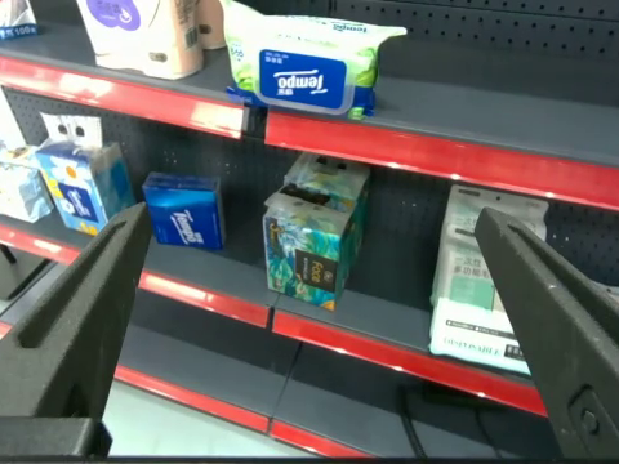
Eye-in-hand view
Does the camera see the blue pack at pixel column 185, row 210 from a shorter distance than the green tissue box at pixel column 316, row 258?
no

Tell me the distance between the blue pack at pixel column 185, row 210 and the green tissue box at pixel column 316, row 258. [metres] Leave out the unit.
0.282

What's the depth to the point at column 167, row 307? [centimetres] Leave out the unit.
116.7

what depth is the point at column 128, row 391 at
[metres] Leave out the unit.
1.093

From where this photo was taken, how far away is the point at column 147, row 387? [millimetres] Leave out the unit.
1027

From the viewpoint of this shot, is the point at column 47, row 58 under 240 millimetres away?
no

